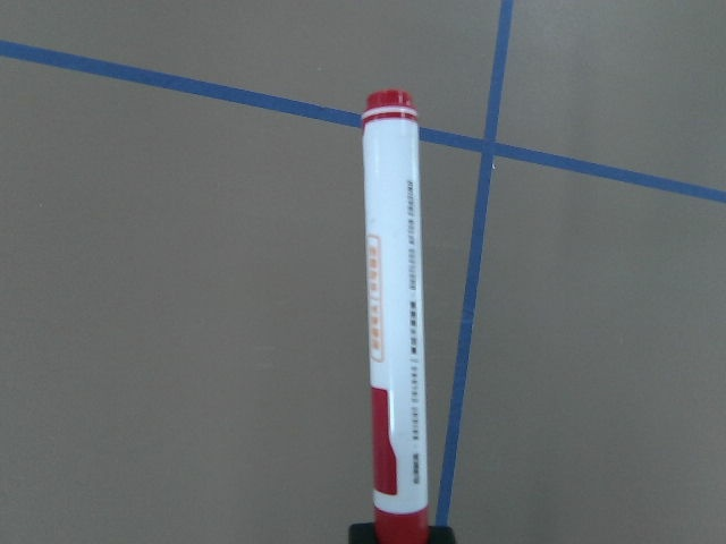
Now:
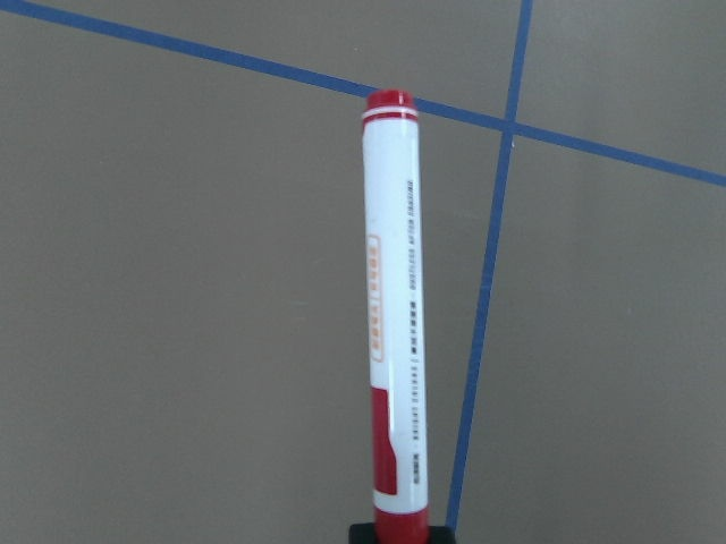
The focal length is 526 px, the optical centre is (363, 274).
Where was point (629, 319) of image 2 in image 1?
[621, 348]
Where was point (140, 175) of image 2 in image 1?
[85, 216]
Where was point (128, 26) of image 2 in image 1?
[67, 53]
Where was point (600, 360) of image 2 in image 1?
[592, 394]
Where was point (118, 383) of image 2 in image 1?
[69, 443]
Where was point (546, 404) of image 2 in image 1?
[534, 442]
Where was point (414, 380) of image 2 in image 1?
moved
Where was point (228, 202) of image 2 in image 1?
[184, 241]
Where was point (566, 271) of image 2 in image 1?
[554, 300]
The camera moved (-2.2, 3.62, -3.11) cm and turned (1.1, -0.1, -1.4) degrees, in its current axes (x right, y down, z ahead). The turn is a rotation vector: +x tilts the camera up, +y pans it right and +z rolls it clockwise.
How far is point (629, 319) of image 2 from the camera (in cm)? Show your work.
In image 1: (621, 348)
Lens distortion: small
With the camera's turn undone = (621, 348) rotated by (-1.1, 0.1, 1.4) degrees = (621, 365)
Disparity in y = 365 - 319 = 46 px
Pixels from centre = 365 - 274 = 91 px
Depth = (focal length * move down - pixels from centre * move ahead) / disparity = (526 * 3.62 - 91 * (-3.11)) / 46 = (1904.12 - (-283.01)) / 46 = 2187.13 / 46 = 47.5 cm
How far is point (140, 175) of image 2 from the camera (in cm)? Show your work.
In image 1: (85, 216)
Lens distortion: small
With the camera's turn undone = (85, 216) rotated by (-1.1, 0.1, 1.4) degrees = (88, 220)
Disparity in x = 88 - 140 = -52 px
Pixels from centre = 88 - 363 = -275 px
Depth = (focal length * move right - pixels from centre * move ahead) / disparity = (526 * (-2.2) - (-275) * (-3.11)) / (-52) = (-1157.2 - 855.25) / (-52) = -2012.45 / (-52) = 38.7 cm
